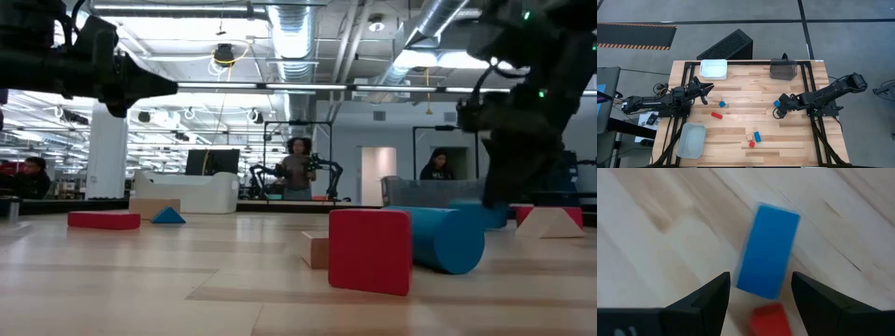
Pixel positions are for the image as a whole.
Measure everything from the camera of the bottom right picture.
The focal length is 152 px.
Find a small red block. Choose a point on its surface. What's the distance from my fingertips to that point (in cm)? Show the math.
Where the fingertips would meet: pixel (763, 279), depth: about 10.9 cm
Small red block: pixel (770, 317), depth: about 10.5 cm
Forward = object depth - fingertip depth = 10.5 - 10.9 = -0.4 cm
Right of the fingertips: about 0.4 cm
Down from the fingertips: about 2.6 cm
Total distance = sqrt(forward^2 + right^2 + down^2) = sqrt((-0.4)^2 + 0.4^2 + 2.6^2) = 2.7 cm
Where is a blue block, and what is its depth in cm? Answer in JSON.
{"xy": [768, 257], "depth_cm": 10.4}
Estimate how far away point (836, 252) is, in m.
0.130
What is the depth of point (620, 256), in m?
0.152
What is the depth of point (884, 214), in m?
0.128
